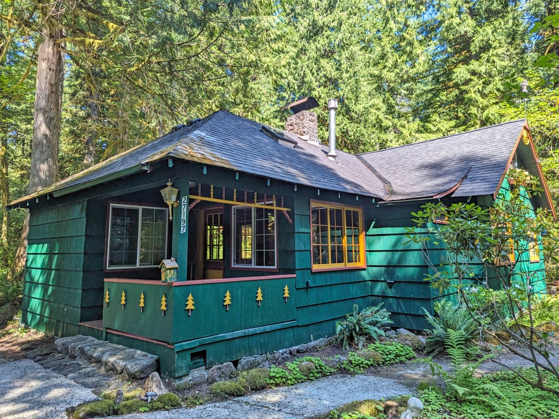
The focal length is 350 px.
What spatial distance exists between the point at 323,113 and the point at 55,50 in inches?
512

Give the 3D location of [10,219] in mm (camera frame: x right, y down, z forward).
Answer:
(-13055, 475, 17234)

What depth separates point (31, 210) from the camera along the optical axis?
870cm

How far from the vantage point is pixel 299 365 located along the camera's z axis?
5.16m

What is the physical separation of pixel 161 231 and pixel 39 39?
602 cm

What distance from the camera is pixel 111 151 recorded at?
40.9ft

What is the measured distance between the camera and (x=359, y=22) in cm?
2064

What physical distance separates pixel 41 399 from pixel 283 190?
431cm

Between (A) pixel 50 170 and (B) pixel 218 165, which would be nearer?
(B) pixel 218 165

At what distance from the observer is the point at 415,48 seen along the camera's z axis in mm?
17875

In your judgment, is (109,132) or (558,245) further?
(109,132)

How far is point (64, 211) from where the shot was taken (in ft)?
23.8

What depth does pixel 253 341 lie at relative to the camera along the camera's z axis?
5.41m

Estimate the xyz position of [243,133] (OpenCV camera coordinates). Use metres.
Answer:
(-0.72, -1.52, 7.13)

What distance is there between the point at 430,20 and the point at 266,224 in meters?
16.5

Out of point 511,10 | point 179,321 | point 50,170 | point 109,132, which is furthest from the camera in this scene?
point 511,10

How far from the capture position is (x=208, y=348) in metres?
4.82

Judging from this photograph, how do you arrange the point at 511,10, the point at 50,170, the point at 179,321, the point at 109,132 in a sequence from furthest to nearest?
the point at 511,10
the point at 109,132
the point at 50,170
the point at 179,321

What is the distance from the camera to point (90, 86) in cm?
986

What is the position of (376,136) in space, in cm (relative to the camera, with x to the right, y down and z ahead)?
(515, -390, 1883)

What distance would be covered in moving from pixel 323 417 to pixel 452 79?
17.2 meters

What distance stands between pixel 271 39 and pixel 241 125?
545 centimetres

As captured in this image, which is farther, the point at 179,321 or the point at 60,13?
the point at 60,13
